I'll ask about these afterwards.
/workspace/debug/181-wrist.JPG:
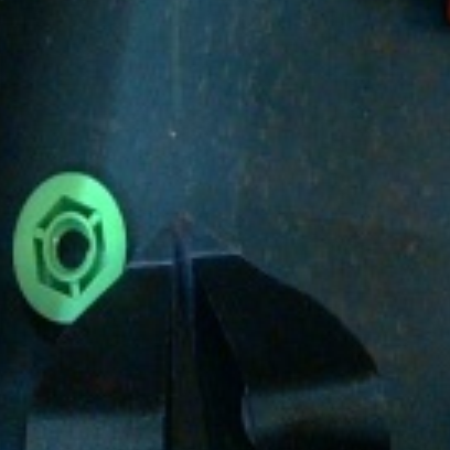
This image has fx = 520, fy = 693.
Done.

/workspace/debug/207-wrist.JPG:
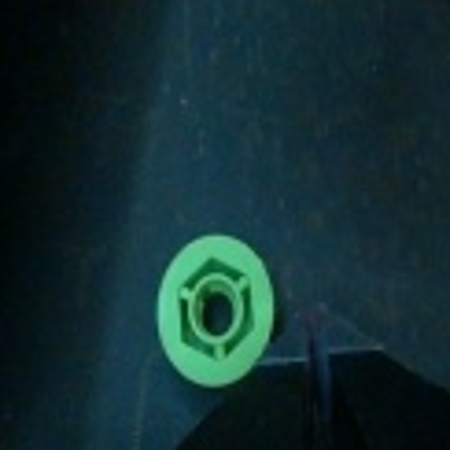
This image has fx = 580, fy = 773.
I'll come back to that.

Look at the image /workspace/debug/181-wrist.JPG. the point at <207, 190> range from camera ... 6.9 inches
